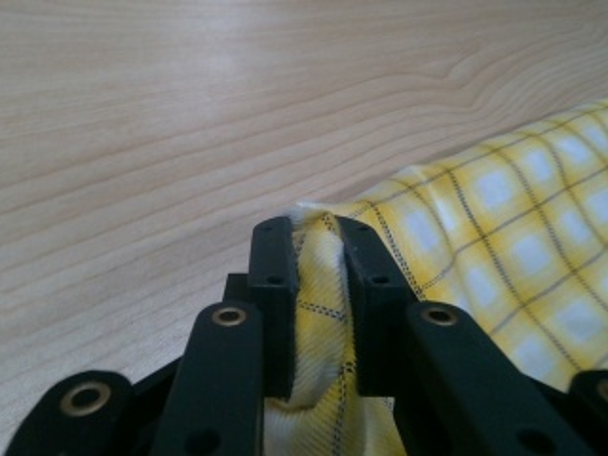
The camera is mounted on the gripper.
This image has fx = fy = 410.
| depth order the surface at (293, 170) vs the surface at (40, 170) - farther | The surface at (293, 170) |
| shallower of the surface at (92, 128) and the surface at (379, 371) | The surface at (379, 371) |
| sensor-to-surface at (327, 183) distance | 17.7 cm |
| the surface at (92, 128) → the surface at (228, 61) length | 7.9 cm |
| the surface at (548, 156) camera range | 19.1 cm |
| point-to-point distance the surface at (40, 170)–the surface at (327, 183) | 10.9 cm |
| the surface at (228, 61) depth value | 20.1 cm |
| range the surface at (379, 371) to the surface at (293, 170) | 11.1 cm |
